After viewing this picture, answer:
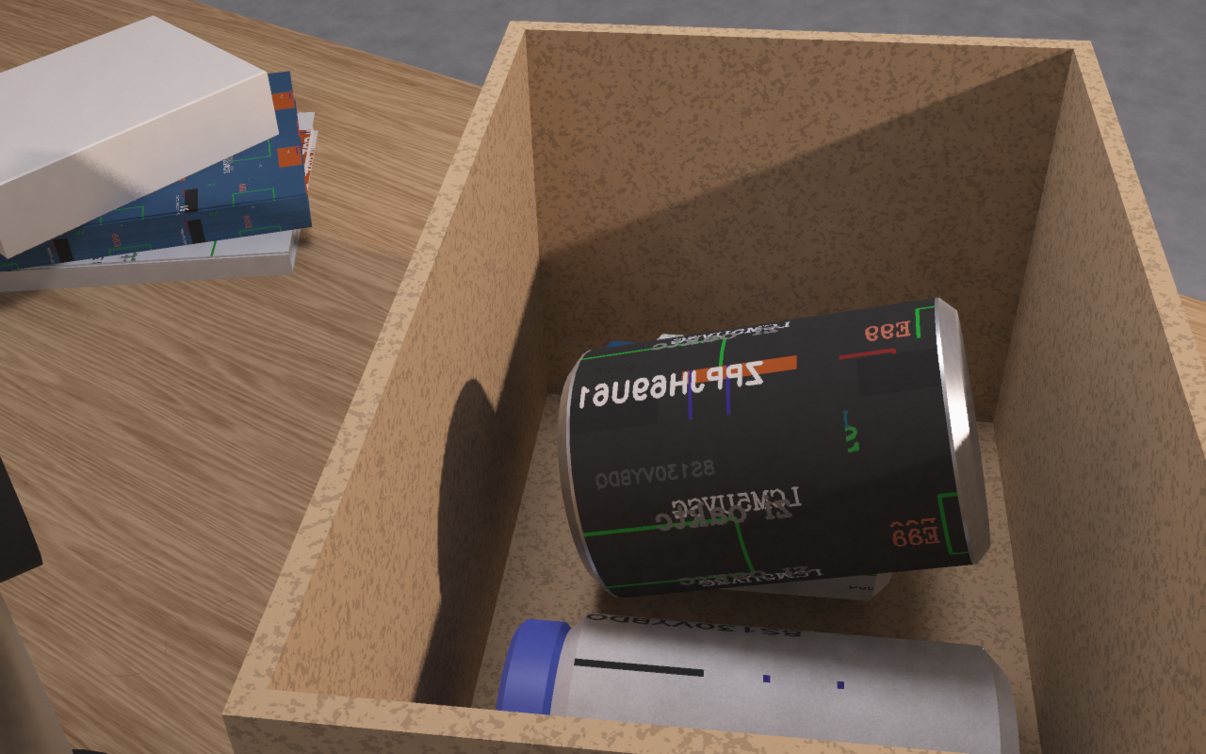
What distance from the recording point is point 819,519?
1.153ft

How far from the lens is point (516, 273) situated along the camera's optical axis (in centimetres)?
48.7

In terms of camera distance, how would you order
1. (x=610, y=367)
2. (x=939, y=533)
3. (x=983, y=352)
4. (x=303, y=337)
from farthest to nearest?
(x=303, y=337) → (x=983, y=352) → (x=610, y=367) → (x=939, y=533)

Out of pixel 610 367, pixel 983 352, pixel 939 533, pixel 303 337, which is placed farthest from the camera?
pixel 303 337

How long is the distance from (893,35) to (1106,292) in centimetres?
12.7

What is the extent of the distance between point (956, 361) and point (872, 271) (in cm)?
17.8

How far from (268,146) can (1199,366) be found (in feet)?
1.640

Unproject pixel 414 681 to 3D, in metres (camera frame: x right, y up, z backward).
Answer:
(-0.052, -0.084, -0.370)

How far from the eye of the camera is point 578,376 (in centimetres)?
38.0

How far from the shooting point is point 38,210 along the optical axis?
617 mm

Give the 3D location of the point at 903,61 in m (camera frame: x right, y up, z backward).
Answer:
(0.103, 0.108, -0.463)

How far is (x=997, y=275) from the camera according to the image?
513 mm

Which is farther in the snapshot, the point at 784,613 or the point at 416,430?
the point at 784,613

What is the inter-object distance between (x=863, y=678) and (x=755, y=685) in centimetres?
2.9

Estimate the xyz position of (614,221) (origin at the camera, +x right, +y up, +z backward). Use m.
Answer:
(0.005, 0.060, -0.519)

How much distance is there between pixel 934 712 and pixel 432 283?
0.572 feet

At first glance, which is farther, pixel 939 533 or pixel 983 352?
pixel 983 352

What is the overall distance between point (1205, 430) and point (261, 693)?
0.695 feet

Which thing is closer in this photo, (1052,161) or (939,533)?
(939,533)

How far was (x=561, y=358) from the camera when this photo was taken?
56.6 centimetres

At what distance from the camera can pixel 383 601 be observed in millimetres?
333

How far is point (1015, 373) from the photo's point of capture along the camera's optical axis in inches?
20.38

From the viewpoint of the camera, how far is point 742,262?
52.4 centimetres
